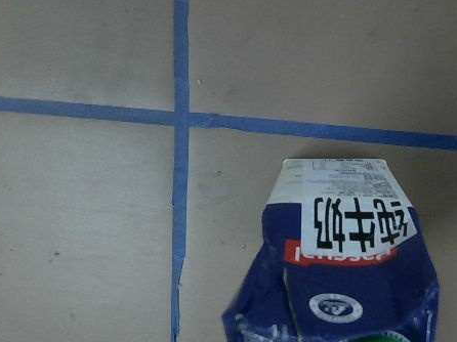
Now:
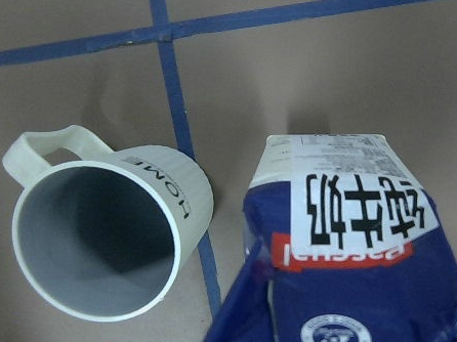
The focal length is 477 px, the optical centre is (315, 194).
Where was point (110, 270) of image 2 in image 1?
out of view
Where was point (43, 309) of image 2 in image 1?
out of view
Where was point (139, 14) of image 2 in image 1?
out of view
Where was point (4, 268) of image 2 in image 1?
out of view
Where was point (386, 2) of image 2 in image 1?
out of view
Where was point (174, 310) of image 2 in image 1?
out of view
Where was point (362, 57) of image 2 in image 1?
out of view
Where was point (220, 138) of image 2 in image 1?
out of view
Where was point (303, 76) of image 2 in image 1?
out of view
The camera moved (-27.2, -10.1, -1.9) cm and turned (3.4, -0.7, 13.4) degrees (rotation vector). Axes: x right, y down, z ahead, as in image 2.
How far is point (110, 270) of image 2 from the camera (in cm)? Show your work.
Same point in image 1: out of view, so can't triangulate
Estimated depth: about 28.7 cm
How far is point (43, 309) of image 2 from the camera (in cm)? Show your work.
Same point in image 1: out of view, so can't triangulate
Estimated depth: about 34.4 cm
